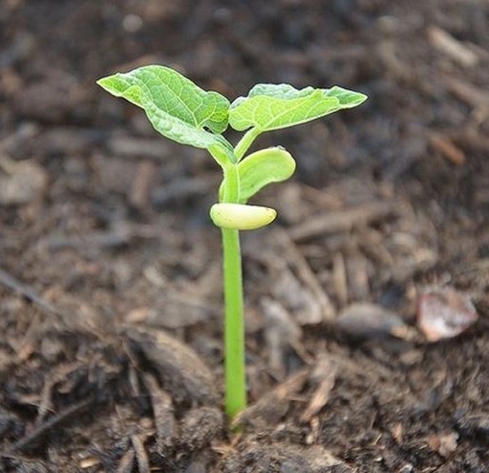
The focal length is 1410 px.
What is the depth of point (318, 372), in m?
0.414
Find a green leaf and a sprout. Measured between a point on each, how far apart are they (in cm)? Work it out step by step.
Green leaf: at (288, 106), depth ≈ 33.9 cm
Sprout: at (236, 166), depth ≈ 35.2 cm
Difference in the image plane ≈ 1.9 cm
Depth difference = 35.2 - 33.9 = 1.3 cm
Total distance = √(difference in the image plane² + depth difference²) = √(1.9² + 1.3²) = 2.3 cm
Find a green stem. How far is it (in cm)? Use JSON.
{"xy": [233, 324], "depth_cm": 37.5}
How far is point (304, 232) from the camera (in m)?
0.479
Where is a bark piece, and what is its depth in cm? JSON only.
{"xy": [176, 366], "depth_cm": 40.5}
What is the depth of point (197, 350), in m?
0.430
